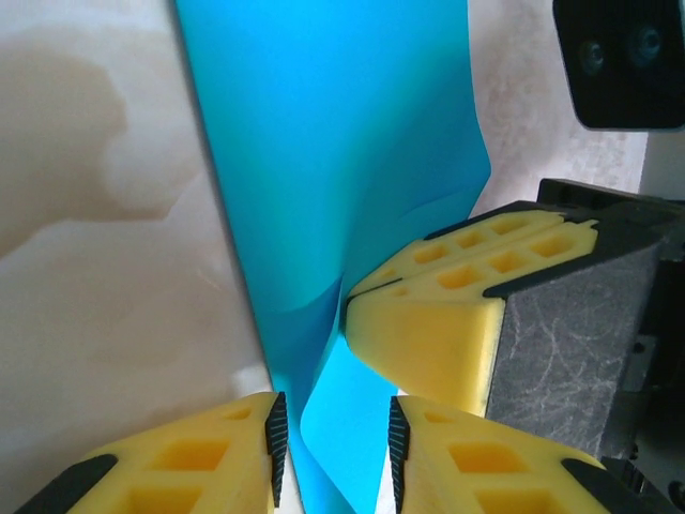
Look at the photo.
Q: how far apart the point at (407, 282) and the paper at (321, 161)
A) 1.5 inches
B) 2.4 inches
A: A
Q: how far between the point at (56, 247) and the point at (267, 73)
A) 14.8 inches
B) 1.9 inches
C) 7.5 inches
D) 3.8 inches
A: B
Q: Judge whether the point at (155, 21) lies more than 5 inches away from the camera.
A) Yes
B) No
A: B
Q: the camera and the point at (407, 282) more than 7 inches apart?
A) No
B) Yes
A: A
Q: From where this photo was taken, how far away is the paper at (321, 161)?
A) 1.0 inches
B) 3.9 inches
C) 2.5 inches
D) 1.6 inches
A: B
